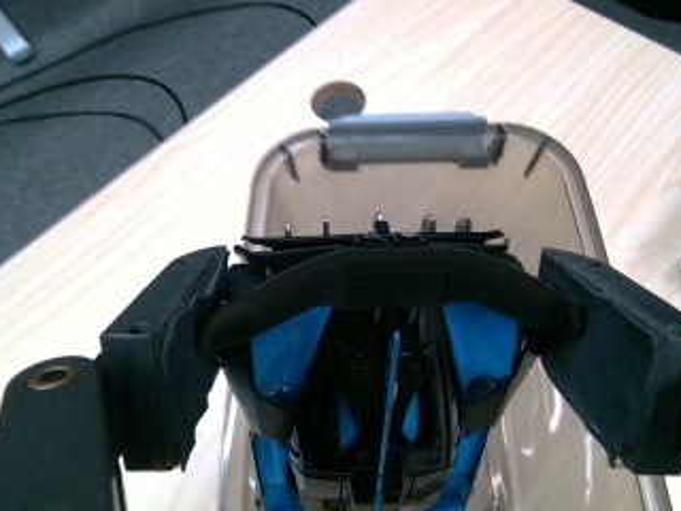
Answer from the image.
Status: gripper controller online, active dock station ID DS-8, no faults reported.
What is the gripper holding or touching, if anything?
A black and blue plastic object
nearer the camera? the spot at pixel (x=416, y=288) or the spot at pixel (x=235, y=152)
the spot at pixel (x=416, y=288)
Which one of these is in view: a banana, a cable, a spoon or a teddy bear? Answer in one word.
Cable
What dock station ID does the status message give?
The dock station ID is DS-8.
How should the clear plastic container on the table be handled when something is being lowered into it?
Keep it steady and lower the item slowly so it doesn't knock the rim.
